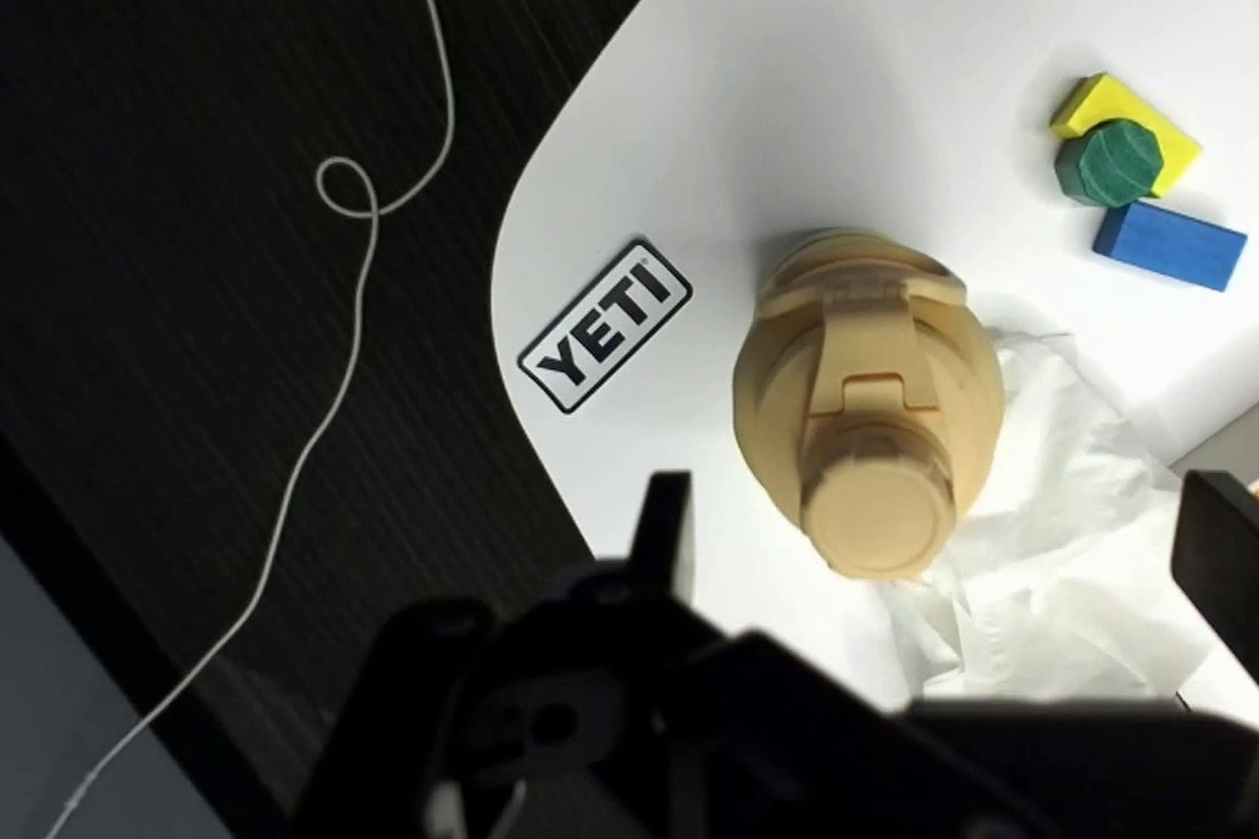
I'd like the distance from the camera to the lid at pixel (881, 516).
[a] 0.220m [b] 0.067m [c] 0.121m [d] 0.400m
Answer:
[a] 0.220m
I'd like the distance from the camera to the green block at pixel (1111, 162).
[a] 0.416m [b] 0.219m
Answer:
[a] 0.416m
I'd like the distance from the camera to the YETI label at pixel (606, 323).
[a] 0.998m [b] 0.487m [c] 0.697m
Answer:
[b] 0.487m
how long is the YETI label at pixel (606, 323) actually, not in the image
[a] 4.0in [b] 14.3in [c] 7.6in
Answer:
[a] 4.0in
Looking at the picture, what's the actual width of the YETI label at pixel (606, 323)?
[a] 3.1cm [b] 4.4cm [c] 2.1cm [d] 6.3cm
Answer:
[b] 4.4cm
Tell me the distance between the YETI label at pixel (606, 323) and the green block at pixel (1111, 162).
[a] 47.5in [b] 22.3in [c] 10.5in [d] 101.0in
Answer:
[c] 10.5in
